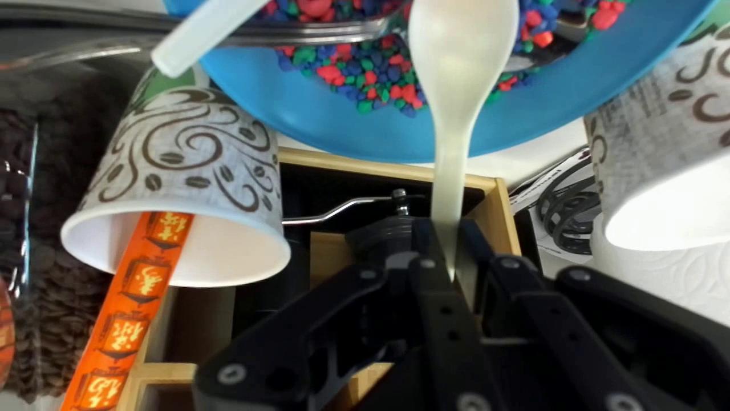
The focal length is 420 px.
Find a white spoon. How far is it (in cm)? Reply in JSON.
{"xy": [461, 62], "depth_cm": 14.1}
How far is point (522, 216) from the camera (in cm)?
38.4
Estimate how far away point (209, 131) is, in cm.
16.8
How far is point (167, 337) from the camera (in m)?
0.27
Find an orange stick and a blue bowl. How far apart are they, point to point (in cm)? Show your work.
Orange stick: at (137, 285), depth ~ 19.6 cm
Blue bowl: at (348, 128), depth ~ 20.1 cm
Gap across the image ~ 12.4 cm
Depth gap = 20.1 - 19.6 = 0.5 cm
Distance = sqrt(gap across the image**2 + depth gap**2) = sqrt(12.4**2 + 0.5**2) = 12.4 cm
